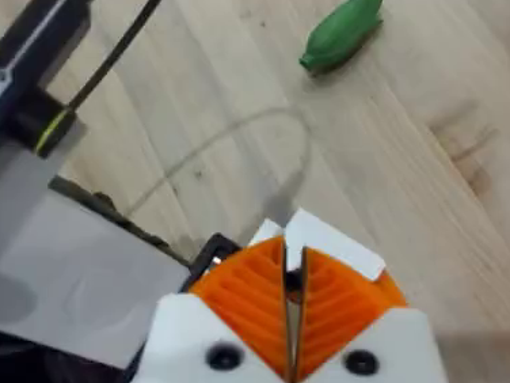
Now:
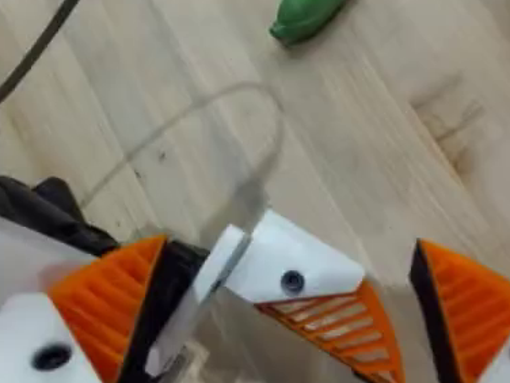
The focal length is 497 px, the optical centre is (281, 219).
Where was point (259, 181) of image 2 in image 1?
[288, 197]
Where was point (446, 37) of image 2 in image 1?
[462, 67]
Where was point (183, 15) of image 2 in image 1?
[220, 48]
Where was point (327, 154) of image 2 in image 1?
[351, 172]
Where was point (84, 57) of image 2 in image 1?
[130, 85]
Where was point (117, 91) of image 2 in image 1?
[158, 116]
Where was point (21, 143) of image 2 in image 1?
[70, 162]
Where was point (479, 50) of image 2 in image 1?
[492, 79]
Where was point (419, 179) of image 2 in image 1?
[437, 196]
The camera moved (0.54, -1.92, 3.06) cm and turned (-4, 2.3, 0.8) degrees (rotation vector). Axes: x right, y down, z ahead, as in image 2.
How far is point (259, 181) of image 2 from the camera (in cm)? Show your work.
Match in image 1: (288, 197)
Lens distortion: small
Corrected for the turn = (288, 197) rotated by (4, -2.3, -0.8) degrees = (267, 162)
Parallax in y = 162 − 181 = -19 px
Pixels from centre = 162 − 219 = -57 px
Depth = (focal length × move down − pixels from centre × move ahead) ÷ parallax = (497 × (-1.92) − (-57) × 3.06) ÷ (-19) = (-954.24 − (-174.42)) ÷ (-19) = -779.82 ÷ (-19) = 41.0 cm
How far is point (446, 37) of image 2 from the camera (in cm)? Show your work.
Match in image 1: (462, 67)
Lens distortion: small
Corrected for the turn = (462, 67) rotated by (4, -2.3, -0.8) degrees = (441, 28)
Parallax in y = 28 − 37 = -9 px, too small to triangulate
Depth ≈ 40.6 cm
